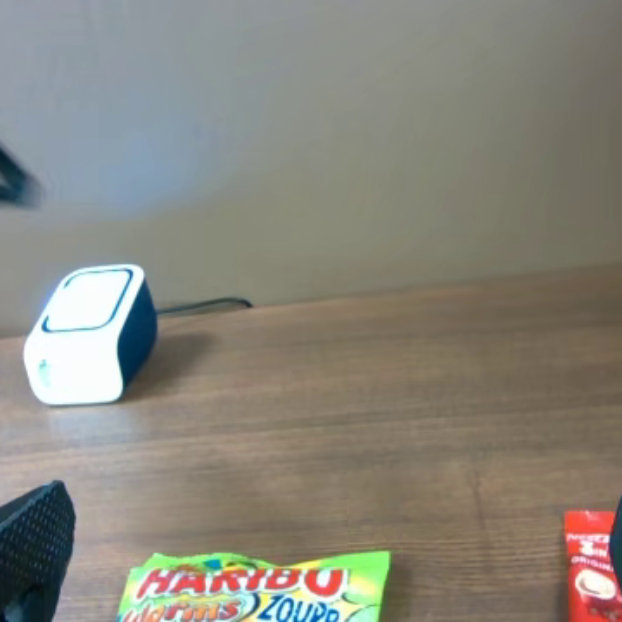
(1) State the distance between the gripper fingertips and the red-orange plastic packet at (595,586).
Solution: approx. 23.7 centimetres
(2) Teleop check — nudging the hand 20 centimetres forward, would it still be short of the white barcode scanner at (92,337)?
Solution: yes
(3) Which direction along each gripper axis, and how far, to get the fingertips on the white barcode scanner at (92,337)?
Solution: 21.8 centimetres to the left, then 15.1 centimetres down, then 35.4 centimetres forward
